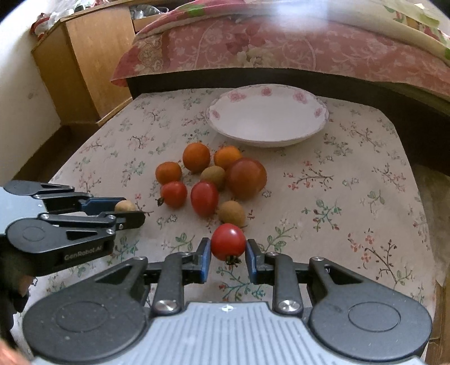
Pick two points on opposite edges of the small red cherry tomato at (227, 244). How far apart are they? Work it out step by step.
True size ~ 2.6 cm
Edges: (220, 260), (236, 226)
Size in pixels = sqrt((236 - 220)**2 + (260 - 226)**2) = 38 px
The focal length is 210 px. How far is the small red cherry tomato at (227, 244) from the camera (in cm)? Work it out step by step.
Depth = focal length * true size / size in pixels = 210 * 2.6 / 38 = 14.4 cm
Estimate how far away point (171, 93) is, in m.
0.45
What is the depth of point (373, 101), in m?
0.31
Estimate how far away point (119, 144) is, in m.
0.34
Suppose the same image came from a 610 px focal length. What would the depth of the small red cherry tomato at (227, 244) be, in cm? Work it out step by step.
Depth = focal length * true size / size in pixels = 610 * 2.6 / 38 = 41.7 cm
